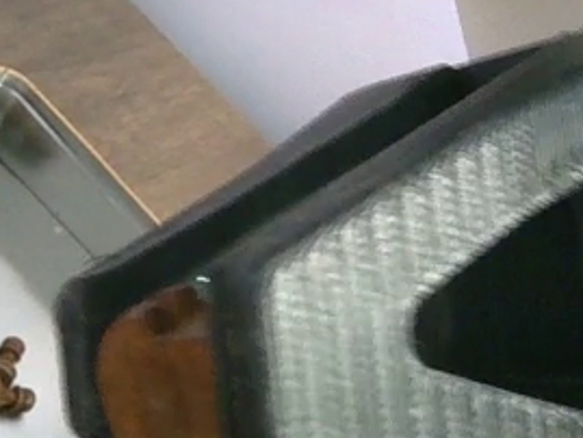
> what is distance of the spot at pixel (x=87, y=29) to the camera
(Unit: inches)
25.0 in
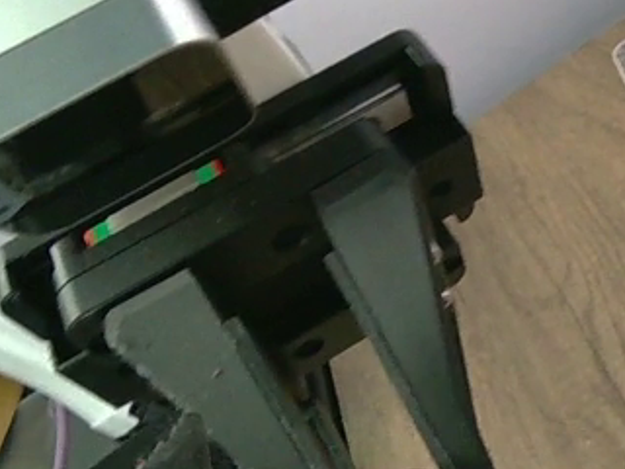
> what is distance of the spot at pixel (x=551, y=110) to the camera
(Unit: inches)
25.1 in
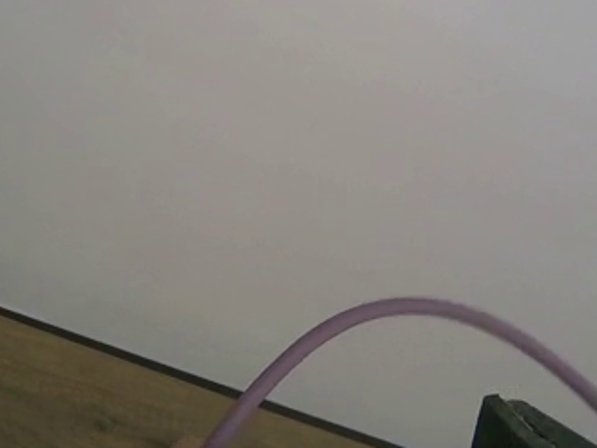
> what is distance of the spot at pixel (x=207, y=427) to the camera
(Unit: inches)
26.2 in
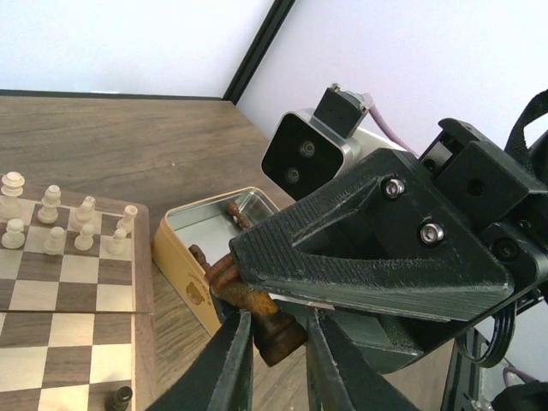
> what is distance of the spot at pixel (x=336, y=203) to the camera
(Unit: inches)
4.4 in
